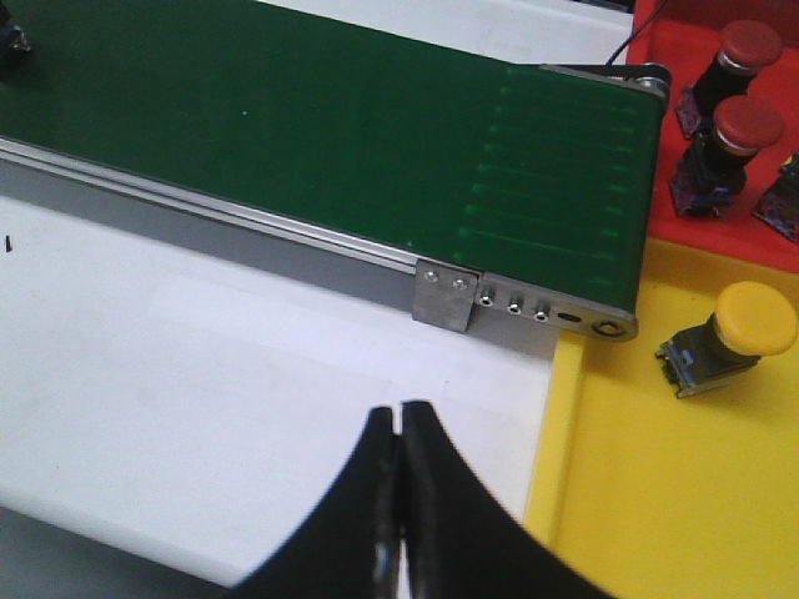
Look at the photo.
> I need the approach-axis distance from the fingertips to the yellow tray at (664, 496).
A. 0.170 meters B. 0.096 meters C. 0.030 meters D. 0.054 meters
A.
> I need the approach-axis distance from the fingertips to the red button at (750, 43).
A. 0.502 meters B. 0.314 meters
B.
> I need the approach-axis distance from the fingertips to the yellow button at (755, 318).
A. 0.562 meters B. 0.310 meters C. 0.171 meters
C.
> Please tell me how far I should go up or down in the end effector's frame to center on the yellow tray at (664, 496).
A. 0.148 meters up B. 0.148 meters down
B.
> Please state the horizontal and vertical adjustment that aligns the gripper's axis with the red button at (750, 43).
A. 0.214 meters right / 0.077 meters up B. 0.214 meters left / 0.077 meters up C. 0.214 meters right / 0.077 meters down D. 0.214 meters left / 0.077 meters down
A.
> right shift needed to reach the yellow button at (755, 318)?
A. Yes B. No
A.
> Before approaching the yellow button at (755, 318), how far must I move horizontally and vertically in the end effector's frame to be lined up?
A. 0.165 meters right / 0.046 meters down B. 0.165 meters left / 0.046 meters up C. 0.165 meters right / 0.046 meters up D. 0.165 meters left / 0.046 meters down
A.
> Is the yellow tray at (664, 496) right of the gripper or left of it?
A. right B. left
A.
